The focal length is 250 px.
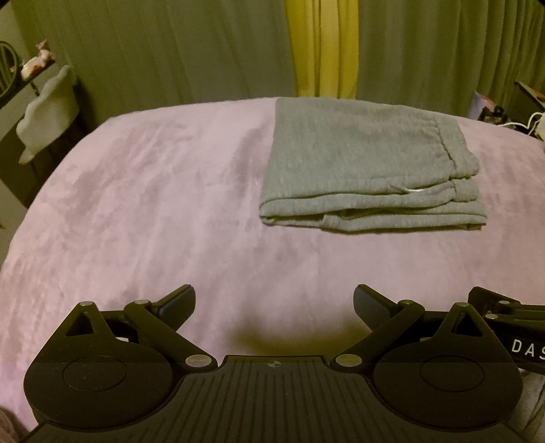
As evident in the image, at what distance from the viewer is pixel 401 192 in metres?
0.32

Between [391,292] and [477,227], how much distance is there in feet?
0.67

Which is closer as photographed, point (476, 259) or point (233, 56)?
point (476, 259)

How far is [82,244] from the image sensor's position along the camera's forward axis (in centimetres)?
36.9

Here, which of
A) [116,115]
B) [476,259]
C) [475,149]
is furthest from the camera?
[116,115]

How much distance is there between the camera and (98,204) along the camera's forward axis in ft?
1.37

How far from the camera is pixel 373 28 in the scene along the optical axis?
34.54 inches

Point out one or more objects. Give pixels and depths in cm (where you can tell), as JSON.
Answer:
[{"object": "pink bed cover", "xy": [153, 211], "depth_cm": 39.5}, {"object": "pale cloth", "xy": [48, 112]}, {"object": "grey pants", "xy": [361, 164], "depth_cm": 35.7}]

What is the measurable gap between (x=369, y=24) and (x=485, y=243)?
1.15 meters

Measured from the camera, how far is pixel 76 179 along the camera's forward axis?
46.0 centimetres

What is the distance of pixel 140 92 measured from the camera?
119.1 cm

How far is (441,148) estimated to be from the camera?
0.34m

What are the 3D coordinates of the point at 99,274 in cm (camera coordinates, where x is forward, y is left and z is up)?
(33.6, 29.0, -7.1)

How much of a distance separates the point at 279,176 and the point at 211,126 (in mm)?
260

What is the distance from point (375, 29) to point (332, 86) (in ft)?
1.30

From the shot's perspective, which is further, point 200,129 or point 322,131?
point 200,129

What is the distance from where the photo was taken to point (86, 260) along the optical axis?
0.35 m

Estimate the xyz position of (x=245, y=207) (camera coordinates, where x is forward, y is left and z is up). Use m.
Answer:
(0.381, 0.049, 0.035)
